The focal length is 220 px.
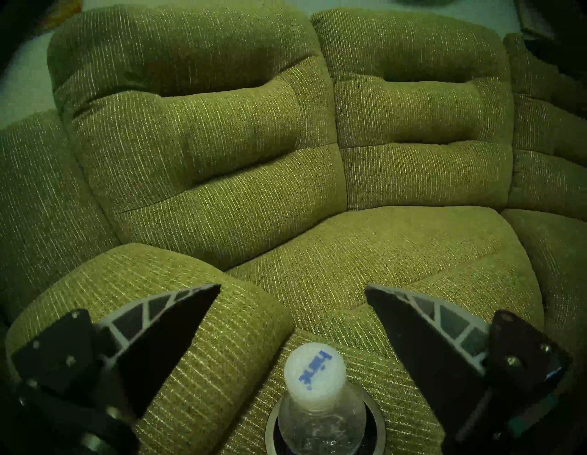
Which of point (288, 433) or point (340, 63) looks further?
point (340, 63)

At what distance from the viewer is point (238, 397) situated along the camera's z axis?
0.185 meters

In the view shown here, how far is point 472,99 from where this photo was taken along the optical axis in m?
0.599

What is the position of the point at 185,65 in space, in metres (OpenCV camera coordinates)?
(-0.232, -0.354, 0.422)

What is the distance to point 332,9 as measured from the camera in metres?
0.597

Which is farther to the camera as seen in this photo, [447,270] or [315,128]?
[315,128]

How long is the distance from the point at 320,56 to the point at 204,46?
13.83 inches

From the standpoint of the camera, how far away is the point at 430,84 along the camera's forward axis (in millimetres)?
630

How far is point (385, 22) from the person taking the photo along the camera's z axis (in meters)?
0.570

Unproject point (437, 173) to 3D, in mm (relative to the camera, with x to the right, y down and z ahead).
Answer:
(453, -173, 652)

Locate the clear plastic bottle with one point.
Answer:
(320, 413)

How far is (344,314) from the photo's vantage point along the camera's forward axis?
346 mm

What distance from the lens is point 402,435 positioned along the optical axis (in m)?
0.156

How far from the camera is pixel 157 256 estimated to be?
0.306 metres

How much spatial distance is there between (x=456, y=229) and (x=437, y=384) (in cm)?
59.5

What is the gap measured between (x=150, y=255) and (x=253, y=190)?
0.276 m

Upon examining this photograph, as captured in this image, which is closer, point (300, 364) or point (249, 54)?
point (300, 364)

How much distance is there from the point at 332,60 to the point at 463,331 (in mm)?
786
